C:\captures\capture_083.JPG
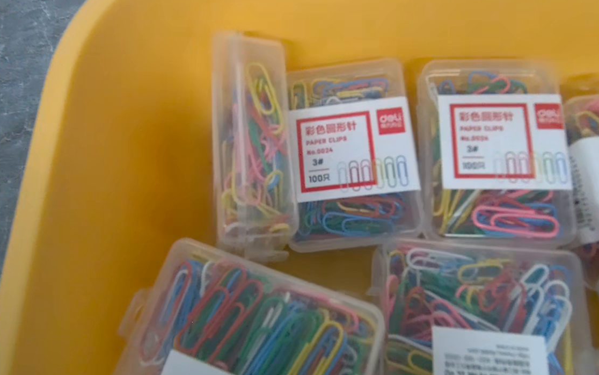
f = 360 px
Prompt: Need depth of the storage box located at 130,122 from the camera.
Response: 12.4 cm

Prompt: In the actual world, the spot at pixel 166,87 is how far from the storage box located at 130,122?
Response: 1.9 cm

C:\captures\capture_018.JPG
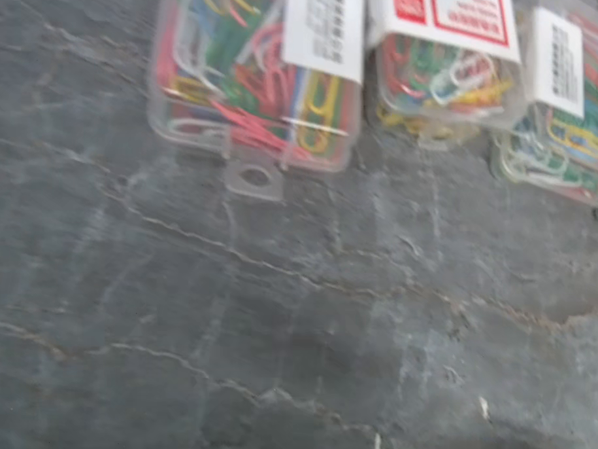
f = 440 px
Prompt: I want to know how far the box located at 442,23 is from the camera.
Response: 13.3 cm

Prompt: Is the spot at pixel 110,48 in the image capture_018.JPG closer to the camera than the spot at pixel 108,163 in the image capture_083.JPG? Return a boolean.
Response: false

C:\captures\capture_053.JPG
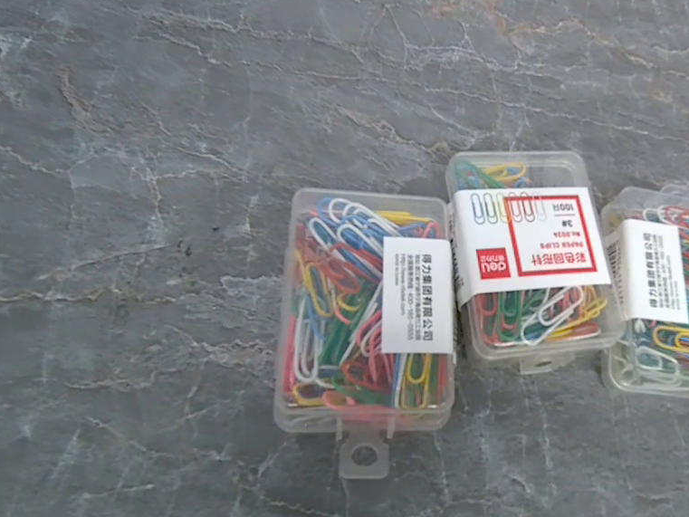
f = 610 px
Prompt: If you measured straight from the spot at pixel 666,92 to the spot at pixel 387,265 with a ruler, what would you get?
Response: 16.6 cm

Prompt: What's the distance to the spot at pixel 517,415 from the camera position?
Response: 19.5 cm

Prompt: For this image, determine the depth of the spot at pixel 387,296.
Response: 18.4 cm

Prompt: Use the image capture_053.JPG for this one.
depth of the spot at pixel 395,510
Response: 18.5 cm

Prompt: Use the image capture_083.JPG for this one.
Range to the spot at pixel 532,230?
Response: 12.5 cm

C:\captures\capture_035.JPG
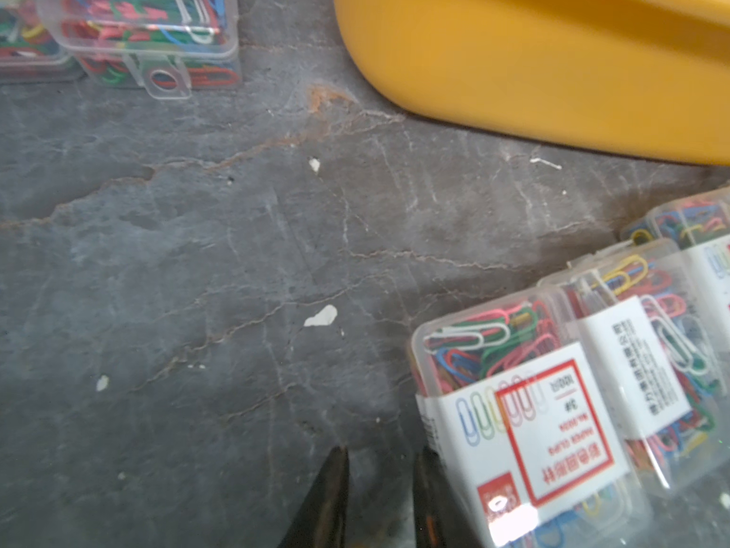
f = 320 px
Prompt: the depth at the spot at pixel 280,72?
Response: 13.0 cm

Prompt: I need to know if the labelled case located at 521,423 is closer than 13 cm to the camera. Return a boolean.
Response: true

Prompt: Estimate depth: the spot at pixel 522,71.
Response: 9.4 cm

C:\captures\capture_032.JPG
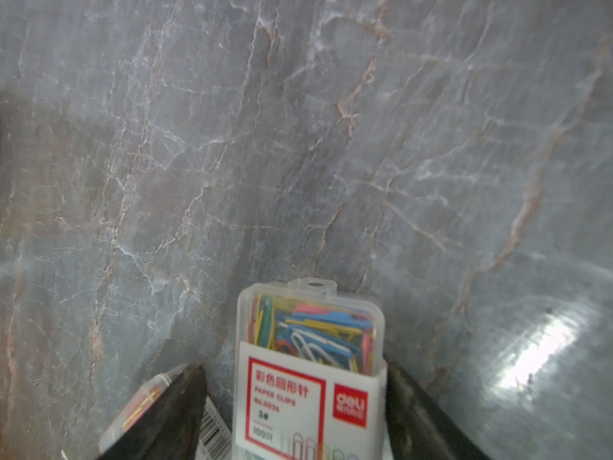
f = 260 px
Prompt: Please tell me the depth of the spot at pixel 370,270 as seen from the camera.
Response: 10.1 cm

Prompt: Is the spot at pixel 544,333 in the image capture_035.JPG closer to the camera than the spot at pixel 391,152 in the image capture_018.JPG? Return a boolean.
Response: true

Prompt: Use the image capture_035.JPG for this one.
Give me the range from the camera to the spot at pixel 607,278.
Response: 10.3 cm

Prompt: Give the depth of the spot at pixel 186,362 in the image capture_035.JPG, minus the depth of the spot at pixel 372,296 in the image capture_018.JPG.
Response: -3.3 cm

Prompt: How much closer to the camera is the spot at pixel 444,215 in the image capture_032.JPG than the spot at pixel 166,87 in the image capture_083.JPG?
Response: 4.3 cm

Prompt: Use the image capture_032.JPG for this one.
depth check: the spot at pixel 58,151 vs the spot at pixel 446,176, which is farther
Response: the spot at pixel 58,151

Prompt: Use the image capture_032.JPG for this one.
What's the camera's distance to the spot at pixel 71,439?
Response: 16.5 cm

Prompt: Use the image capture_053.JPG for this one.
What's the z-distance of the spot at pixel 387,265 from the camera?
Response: 18.8 cm

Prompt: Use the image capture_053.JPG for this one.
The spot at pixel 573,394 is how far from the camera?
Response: 19.8 cm

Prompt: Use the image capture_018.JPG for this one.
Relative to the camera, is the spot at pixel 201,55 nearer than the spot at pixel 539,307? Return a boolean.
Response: true

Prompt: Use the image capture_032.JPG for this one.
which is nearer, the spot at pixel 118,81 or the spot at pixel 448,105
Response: the spot at pixel 448,105

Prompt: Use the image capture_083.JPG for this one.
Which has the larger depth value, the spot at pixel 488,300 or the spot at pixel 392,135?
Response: the spot at pixel 392,135

